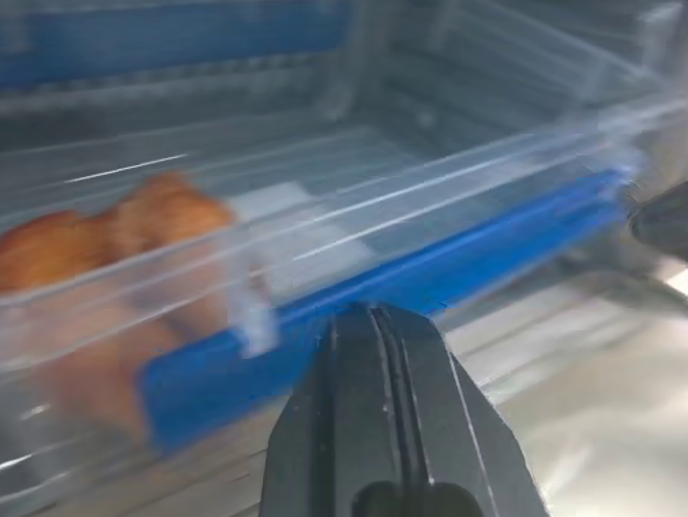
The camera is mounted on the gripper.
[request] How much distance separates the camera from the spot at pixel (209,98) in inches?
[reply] 12
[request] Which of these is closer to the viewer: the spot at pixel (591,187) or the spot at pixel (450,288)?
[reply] spot at pixel (450,288)
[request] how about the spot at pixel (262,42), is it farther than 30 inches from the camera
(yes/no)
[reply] no
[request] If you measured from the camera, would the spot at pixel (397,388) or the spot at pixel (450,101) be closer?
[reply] spot at pixel (397,388)
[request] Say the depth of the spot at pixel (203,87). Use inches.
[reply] 12
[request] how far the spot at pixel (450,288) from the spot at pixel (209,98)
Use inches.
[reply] 9
